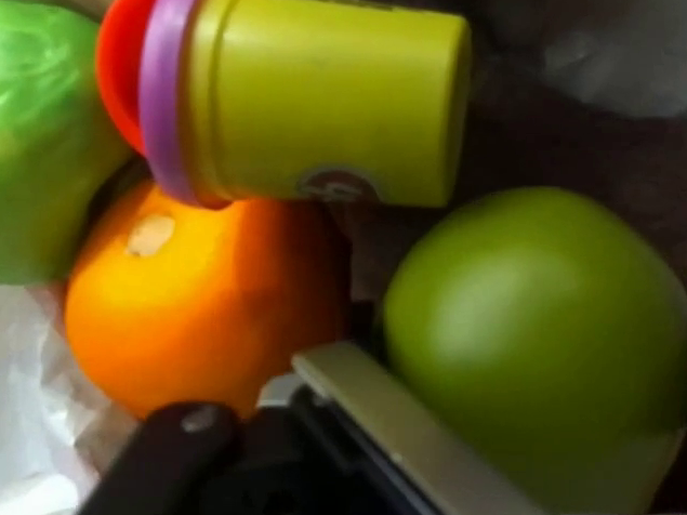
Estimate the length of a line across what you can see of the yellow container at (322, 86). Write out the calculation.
True size ≈ 5.1 cm
Edge pixels: (176, 83), (463, 125)
Apparent size = √((463 − 176)² + (125 − 83)²) = 290 px
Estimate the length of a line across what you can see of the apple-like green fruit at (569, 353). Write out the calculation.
True size ≈ 6.0 cm
Edge pixels: (430, 233), (677, 446)
Apparent size = √((677 − 430)² + (446 − 233)²) = 326 px
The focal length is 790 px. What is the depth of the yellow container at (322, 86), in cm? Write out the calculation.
Depth = focal length × true size ÷ apparent size = 790 × 5.1 ÷ 290 = 13.9 cm
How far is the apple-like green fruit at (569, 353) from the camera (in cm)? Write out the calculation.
Depth = focal length × true size ÷ apparent size = 790 × 6.0 ÷ 326 = 14.5 cm
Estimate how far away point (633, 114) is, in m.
0.190
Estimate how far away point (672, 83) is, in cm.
18.4
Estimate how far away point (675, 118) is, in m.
0.187
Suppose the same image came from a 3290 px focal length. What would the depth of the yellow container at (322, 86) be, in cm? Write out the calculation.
Depth = focal length × true size ÷ apparent size = 3290 × 5.1 ÷ 290 = 57.9 cm
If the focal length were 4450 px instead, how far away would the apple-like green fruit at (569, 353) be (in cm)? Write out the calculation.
Depth = focal length × true size ÷ apparent size = 4450 × 6.0 ÷ 326 = 81.9 cm
